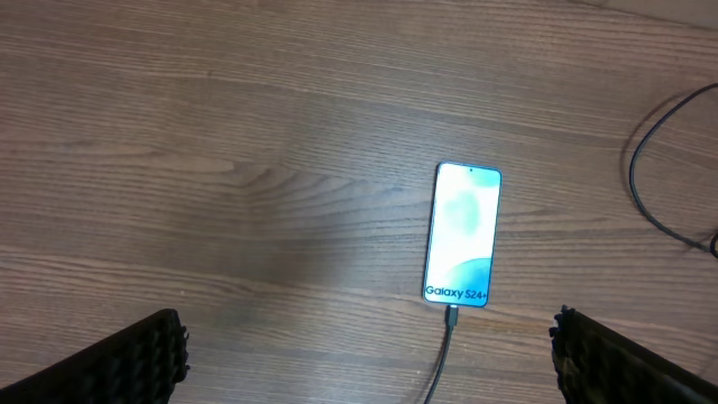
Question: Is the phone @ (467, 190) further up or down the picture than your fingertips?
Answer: up

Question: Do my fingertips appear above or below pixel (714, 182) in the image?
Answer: below

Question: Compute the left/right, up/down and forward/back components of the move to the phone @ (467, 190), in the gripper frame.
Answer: right: 12.1 cm, down: 9.6 cm and forward: 30.6 cm

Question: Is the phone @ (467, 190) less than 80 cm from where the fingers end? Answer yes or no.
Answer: yes

